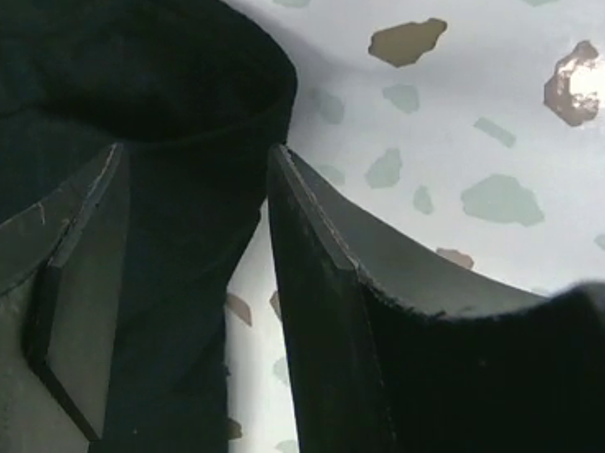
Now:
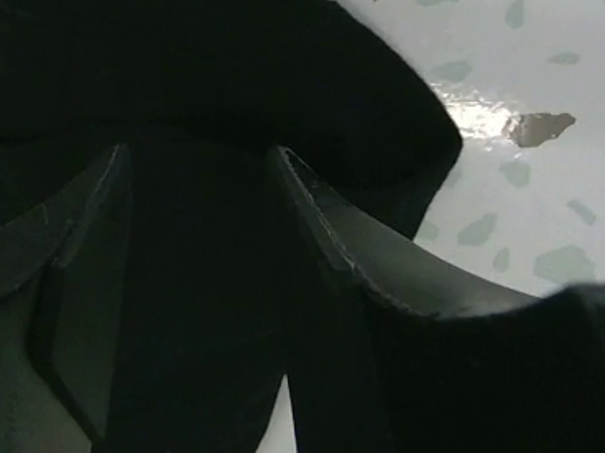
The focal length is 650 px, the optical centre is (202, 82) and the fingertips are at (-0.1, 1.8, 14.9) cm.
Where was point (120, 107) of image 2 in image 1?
[15, 98]
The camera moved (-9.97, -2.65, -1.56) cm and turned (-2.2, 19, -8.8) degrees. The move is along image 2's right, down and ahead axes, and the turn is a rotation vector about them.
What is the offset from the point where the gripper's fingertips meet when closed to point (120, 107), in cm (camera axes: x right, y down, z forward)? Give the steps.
Match in image 1: (15, 98)
Lens distortion: small
Without the rotation = (15, 98) rotated by (2.2, -19, 8.8) degrees = (-252, 21)
Parallax in x = -252 - 120 = -372 px
Pixels from centre = -252 - 202 = -454 px
Depth = (focal length * move right - pixels from centre * move ahead) / parallax = (650 * (-9.97) - (-454) * (-1.56)) / (-372) = (-6480.5 - 708.24) / (-372) = -7188.74 / (-372) = 19.3 cm
Right of the camera = (x - centre x) * depth / focal length = (120 - 202) * 19.3 / 650 = -2.4 cm
Down from the camera = (y - centre y) * depth / focal length = (107 - 82) * 19.3 / 650 = 0.7 cm
Offset = (right, down, depth) - fingertips = (-2.4, 0.7, 19.3) - (-0.1, 1.8, 14.9) = (-2.3, -1.1, 4.4) cm
Between the fingers? no
